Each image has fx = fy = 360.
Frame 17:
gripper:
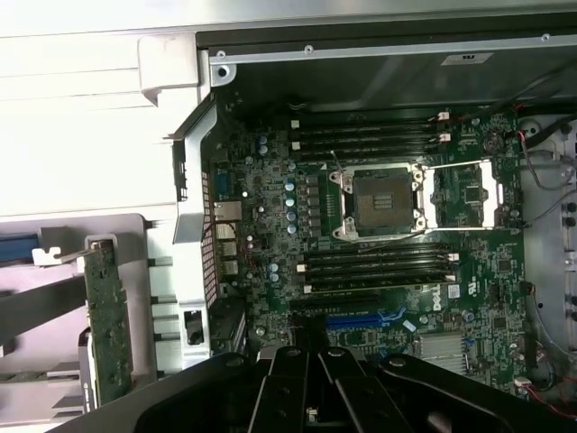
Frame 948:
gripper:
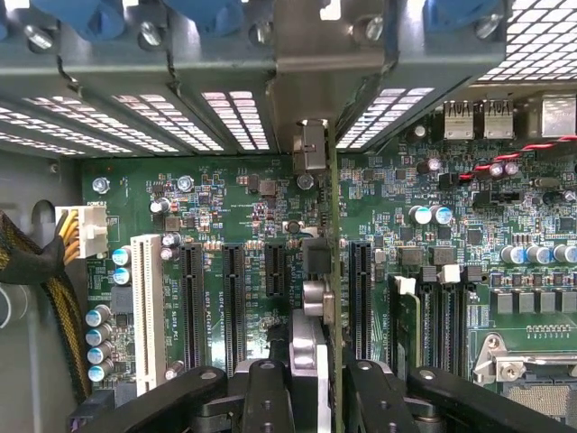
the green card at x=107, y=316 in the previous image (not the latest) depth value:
31.2 cm
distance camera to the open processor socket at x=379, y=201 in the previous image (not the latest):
35.3 cm
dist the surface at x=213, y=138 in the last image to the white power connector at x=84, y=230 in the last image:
7.4 cm
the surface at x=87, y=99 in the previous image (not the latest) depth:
36.6 cm
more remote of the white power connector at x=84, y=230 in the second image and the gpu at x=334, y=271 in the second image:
the white power connector
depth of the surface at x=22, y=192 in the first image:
36.9 cm
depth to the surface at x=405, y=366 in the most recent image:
16.1 cm
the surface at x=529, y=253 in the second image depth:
17.2 cm
